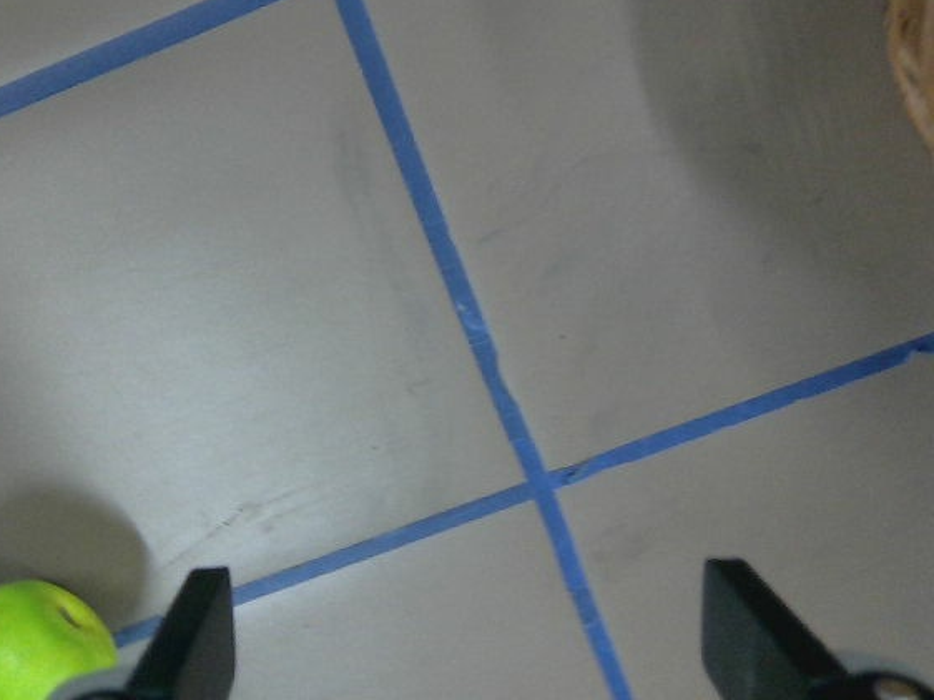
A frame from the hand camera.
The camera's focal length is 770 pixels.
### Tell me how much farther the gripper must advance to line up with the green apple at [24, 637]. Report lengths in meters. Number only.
0.138

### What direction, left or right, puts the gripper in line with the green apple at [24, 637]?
left

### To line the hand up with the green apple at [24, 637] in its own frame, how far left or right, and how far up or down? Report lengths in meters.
left 0.165 and down 0.093

